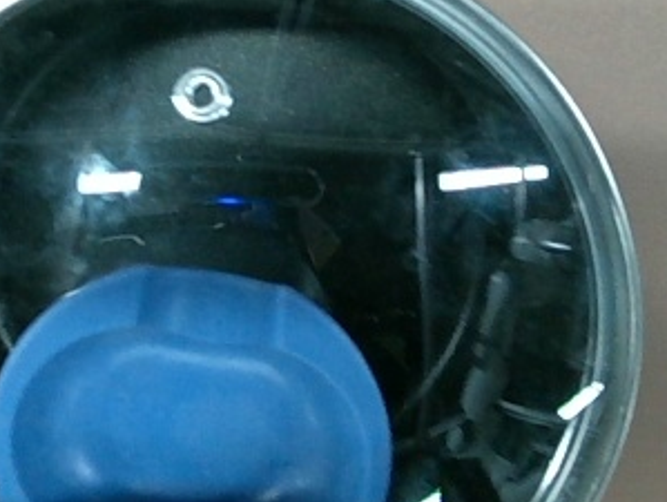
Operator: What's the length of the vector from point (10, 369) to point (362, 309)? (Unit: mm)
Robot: 69
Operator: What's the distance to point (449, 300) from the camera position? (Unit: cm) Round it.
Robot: 17
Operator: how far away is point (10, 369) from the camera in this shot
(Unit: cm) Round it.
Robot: 13
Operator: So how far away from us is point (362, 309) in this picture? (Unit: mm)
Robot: 172
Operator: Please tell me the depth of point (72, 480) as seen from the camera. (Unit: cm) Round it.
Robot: 13
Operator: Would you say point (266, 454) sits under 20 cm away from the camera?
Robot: yep
